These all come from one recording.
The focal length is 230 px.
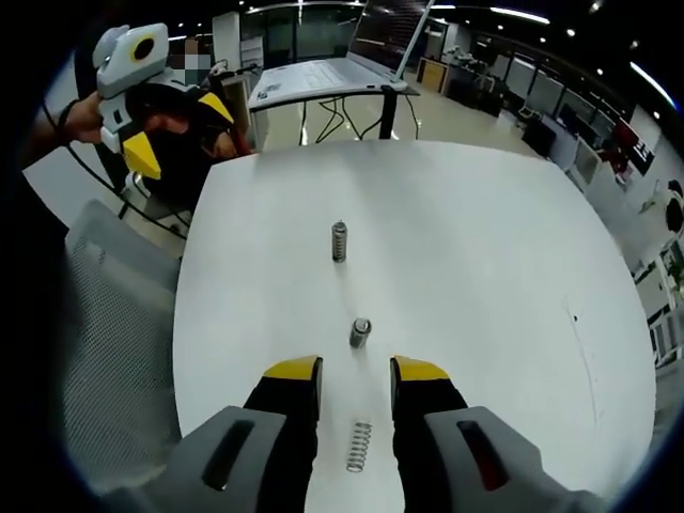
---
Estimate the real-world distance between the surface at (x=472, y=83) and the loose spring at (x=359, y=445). 5092 mm.
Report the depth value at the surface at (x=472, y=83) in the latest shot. 2888 mm.
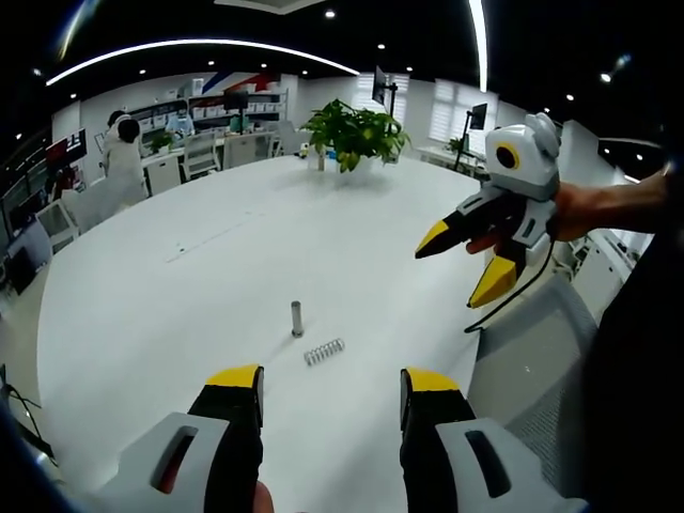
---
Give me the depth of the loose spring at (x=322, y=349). 269 mm.
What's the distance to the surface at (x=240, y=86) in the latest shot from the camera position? 4089 mm.
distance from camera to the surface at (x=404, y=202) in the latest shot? 737 mm.
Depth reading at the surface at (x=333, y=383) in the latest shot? 238 mm.
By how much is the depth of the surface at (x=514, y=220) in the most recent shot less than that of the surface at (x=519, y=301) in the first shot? 73 mm.
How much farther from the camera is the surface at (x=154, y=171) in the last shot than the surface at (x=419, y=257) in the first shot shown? 1553 mm.
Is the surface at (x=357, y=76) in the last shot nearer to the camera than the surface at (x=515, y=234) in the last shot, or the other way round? The surface at (x=515, y=234) in the last shot.
